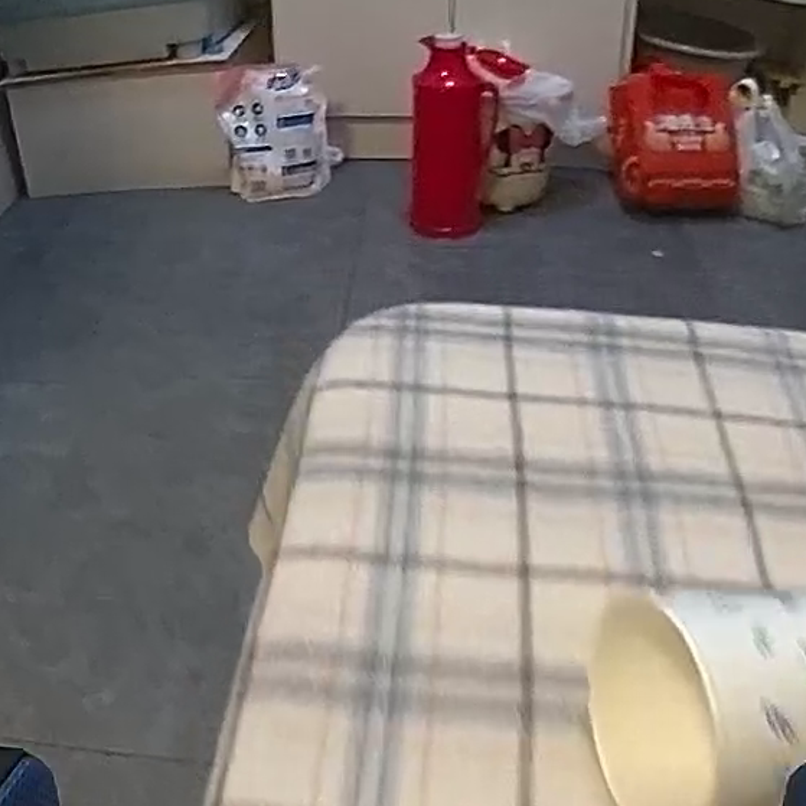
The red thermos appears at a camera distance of 134.9 cm.
